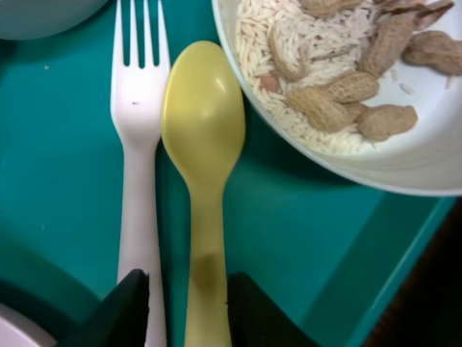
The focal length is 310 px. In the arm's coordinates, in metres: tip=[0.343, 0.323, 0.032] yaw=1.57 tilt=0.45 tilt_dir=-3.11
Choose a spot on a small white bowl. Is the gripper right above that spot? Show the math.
Small white bowl: pixel (436, 162)
Where the gripper would land: (187, 263)
Gap right in the picture ≈ 0.082 m
Gap up in the picture ≈ 0.038 m
Picture right, in the arm's axes = (cos(yaw), sin(yaw)) = (cos(1.57), sin(1.57)) = (0.001, 1.000)
Picture up, in the arm's axes = (-sin(yaw), cos(yaw)) = (-1.000, 0.001)
Move = gap right × picture right + gap up × picture up = 0.082 × (0.001, 1.000) + 0.038 × (-1.000, 0.001) = (-0.038, 0.082) m
Goal = tip + move = (0.343, 0.323) + (-0.038, 0.082) = (0.305, 0.405) m
Length of the move = √((-0.038)² + 0.082²) = 0.090 m
Lined up (within 0.02 m)? 0.090 ≥ 0.02, so no
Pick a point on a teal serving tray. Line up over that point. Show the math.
Teal serving tray: pixel (327, 236)
Where the gripper would land: (187, 263)
Gap right in the picture ≈ 0.058 m
Gap up in the picture ≈ 0.009 m
Picture right, in the arm's axes = (cos(yaw), sin(yaw)) = (cos(1.57), sin(1.57)) = (0.001, 1.000)
Picture up, in the arm's axes = (-sin(yaw), cos(yaw)) = (-1.000, 0.001)
Move = gap right × picture right + gap up × picture up = 0.058 × (0.001, 1.000) + 0.009 × (-1.000, 0.001) = (-0.009, 0.058) m
Goal = tip + move = (0.343, 0.323) + (-0.009, 0.058) = (0.334, 0.381) m
Length of the move = √((-0.009)² + 0.058²) = 0.059 m
Lined up before moving (within 0.02 m)? 0.059 ≥ 0.02, so no
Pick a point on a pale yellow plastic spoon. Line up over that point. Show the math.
Pale yellow plastic spoon: pixel (203, 120)
Where the gripper would land: (187, 263)
Gap right in the picture ≈ 0.006 m
Gap up in the picture ≈ 0.055 m
Picture right, in the arm's axes = (cos(yaw), sin(yaw)) = (cos(1.57), sin(1.57)) = (0.001, 1.000)
Picture up, in the arm's axes = (-sin(yaw), cos(yaw)) = (-1.000, 0.001)
Move = gap right × picture right + gap up × picture up = 0.006 × (0.001, 1.000) + 0.055 × (-1.000, 0.001) = (-0.055, 0.006) m
Goal = tip + move = (0.343, 0.323) + (-0.055, 0.006) = (0.288, 0.329) m
Length of the move = √((-0.055)² + 0.006²) = 0.055 m
Lined up before moving (within 0.02 m)? 0.055 ≥ 0.02, so no
